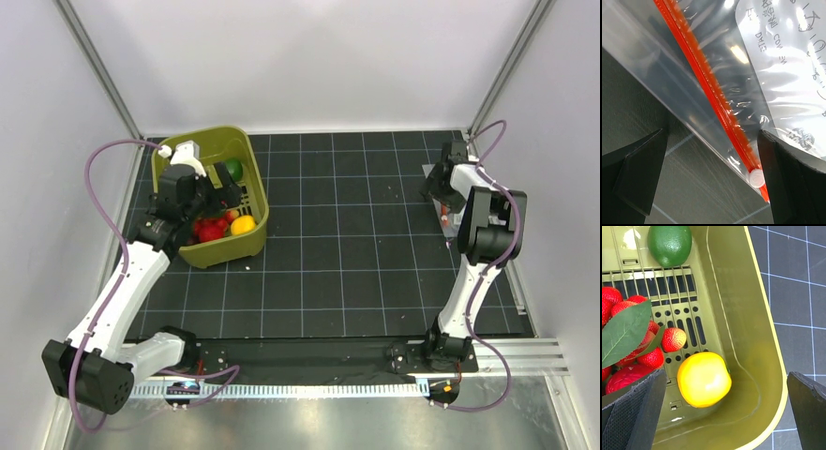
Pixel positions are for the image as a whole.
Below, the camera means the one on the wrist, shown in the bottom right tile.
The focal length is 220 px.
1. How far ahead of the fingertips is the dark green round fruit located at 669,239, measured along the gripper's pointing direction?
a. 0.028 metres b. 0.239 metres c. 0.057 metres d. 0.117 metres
b. 0.239 metres
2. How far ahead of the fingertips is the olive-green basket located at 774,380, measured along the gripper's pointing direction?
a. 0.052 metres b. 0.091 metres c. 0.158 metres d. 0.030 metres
a. 0.052 metres
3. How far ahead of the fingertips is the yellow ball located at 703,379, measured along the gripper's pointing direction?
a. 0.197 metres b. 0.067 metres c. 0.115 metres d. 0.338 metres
b. 0.067 metres
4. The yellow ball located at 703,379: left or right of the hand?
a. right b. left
b. left
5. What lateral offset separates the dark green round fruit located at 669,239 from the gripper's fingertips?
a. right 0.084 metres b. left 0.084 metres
b. left 0.084 metres
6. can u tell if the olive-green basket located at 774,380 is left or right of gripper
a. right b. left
a. right
